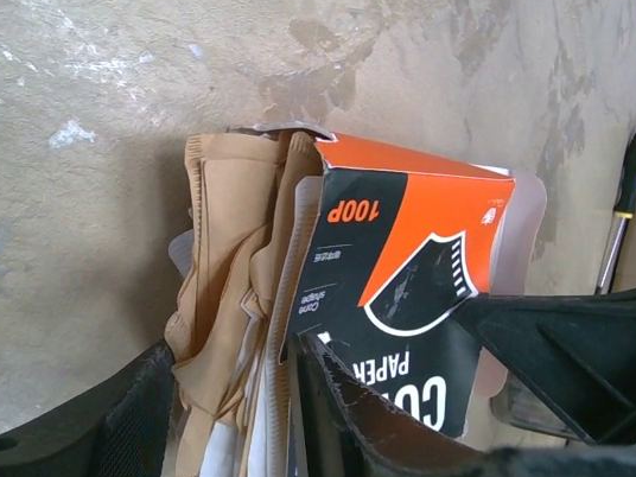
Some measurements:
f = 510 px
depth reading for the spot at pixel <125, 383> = 10 centimetres
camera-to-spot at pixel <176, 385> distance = 18 centimetres
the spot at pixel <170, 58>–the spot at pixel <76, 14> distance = 3 centimetres
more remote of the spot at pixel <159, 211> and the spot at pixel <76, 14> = the spot at pixel <159, 211>
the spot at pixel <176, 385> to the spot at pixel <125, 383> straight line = 9 centimetres
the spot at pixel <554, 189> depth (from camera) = 45 centimetres
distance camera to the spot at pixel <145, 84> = 16 centimetres
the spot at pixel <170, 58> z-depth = 16 centimetres
